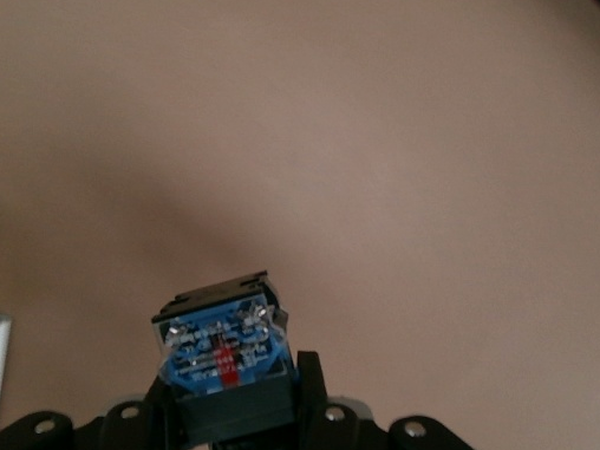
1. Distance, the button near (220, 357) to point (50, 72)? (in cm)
Approx. 39.9 cm.
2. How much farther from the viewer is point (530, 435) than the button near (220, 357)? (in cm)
Approx. 35.8 cm.
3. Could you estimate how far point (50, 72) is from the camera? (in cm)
Approx. 41.3 cm.
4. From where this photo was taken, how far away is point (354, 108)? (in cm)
Approx. 43.6 cm.
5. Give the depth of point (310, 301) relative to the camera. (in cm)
Approx. 45.6 cm.
